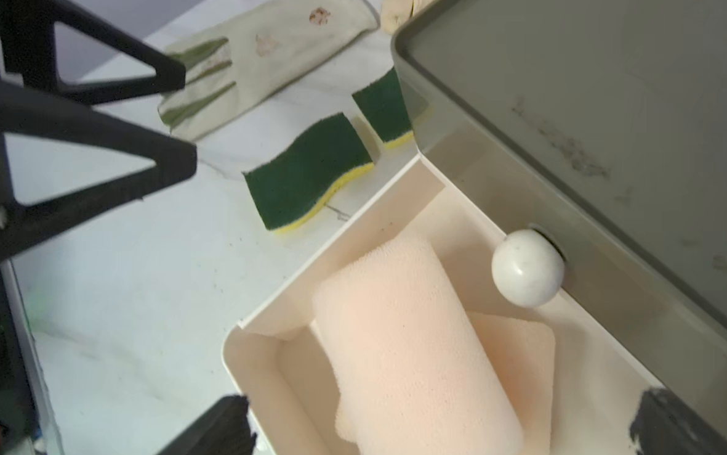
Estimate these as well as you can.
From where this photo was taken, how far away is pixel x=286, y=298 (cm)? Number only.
25.4
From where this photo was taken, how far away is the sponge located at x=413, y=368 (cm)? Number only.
20.6
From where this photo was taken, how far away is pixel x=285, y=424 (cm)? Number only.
24.3
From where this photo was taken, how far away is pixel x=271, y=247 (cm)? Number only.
40.9
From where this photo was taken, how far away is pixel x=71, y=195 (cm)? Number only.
18.7
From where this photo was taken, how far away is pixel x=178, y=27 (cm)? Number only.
57.1
